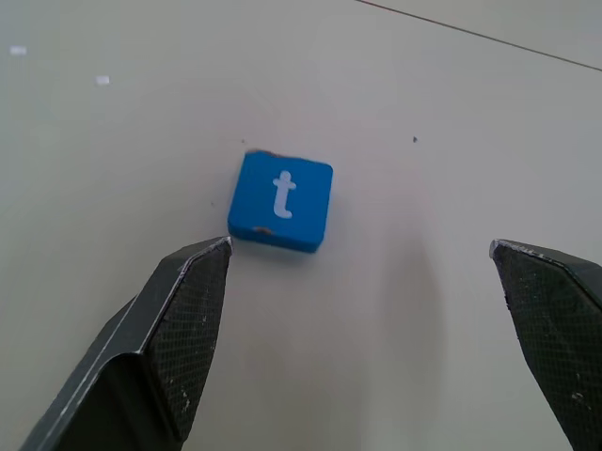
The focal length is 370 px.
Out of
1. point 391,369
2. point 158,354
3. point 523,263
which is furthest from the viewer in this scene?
point 391,369

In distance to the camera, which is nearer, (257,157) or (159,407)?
(159,407)

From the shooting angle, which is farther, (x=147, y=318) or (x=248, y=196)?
(x=248, y=196)

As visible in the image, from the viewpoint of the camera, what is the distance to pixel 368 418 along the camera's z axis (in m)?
0.10

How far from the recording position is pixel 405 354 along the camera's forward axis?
0.376 feet

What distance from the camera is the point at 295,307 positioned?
11.5 cm

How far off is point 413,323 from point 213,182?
83 mm

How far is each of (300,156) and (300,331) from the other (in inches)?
2.63

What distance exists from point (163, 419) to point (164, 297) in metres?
0.02

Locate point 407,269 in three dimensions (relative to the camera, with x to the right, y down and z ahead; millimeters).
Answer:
(38, 15, 128)

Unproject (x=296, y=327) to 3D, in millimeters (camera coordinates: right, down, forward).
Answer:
(0, 31, 112)

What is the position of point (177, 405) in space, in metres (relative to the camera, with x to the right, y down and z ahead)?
(-0.021, 0.032, 0.065)

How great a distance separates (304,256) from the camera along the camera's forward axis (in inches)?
4.89

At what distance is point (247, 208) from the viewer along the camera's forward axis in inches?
4.67

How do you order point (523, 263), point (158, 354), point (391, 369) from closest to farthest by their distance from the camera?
point (158, 354) → point (523, 263) → point (391, 369)

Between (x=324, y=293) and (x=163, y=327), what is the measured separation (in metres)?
0.07

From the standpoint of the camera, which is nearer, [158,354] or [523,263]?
[158,354]

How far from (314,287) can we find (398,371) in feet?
0.12

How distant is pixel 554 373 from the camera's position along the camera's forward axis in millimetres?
72

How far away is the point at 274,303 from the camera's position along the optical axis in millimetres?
113

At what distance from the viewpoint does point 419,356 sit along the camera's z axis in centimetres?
11.5

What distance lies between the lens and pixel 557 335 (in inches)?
2.82

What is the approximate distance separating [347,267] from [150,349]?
78 millimetres
